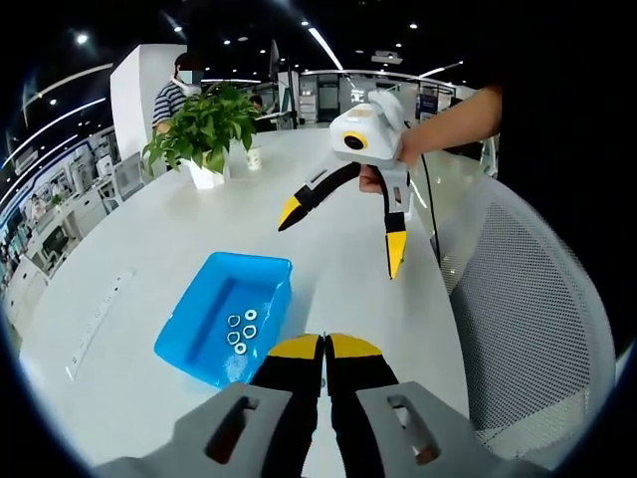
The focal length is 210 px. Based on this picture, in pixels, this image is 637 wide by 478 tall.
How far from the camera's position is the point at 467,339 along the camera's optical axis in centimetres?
21.7

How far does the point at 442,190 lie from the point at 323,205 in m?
2.502

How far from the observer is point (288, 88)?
1.456 m

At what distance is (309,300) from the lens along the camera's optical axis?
269mm

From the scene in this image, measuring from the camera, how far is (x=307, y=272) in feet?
1.017

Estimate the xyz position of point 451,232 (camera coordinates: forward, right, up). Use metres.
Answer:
(0.326, 0.230, 0.013)

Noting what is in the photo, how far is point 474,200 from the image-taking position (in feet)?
0.909

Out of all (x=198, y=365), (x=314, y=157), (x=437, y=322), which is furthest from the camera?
(x=314, y=157)

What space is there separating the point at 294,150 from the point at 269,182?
40.7 centimetres

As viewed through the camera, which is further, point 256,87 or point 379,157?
point 256,87

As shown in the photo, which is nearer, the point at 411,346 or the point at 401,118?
the point at 401,118

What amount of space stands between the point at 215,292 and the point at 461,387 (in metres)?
0.338

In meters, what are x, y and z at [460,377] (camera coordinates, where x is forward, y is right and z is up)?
(0.160, 0.155, -0.156)

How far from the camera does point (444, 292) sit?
0.262 metres

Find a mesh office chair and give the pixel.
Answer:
(527, 329)

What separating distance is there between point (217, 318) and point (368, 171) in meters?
0.276

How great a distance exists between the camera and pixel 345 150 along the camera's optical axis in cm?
22.8

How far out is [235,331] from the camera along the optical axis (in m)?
0.226
